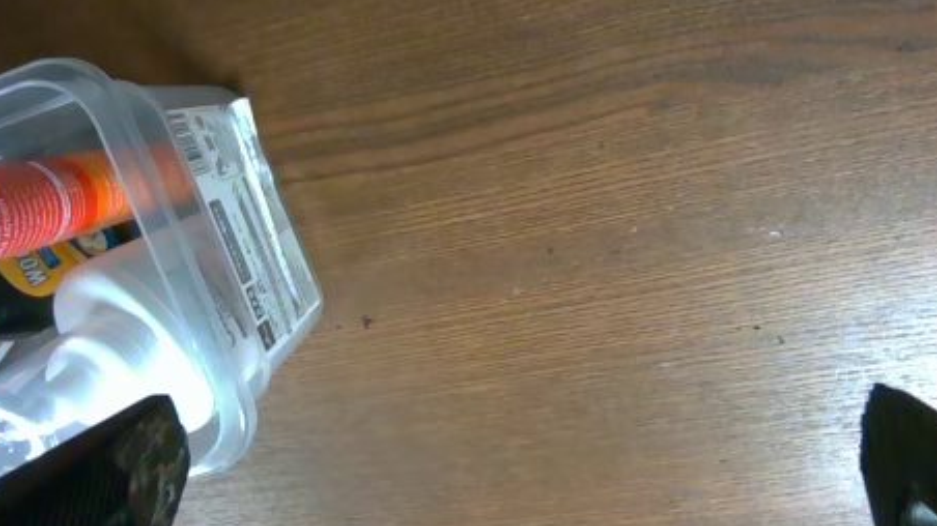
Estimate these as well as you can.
| the container at [44, 110] distance from fingertips (cm) | 17.6 |
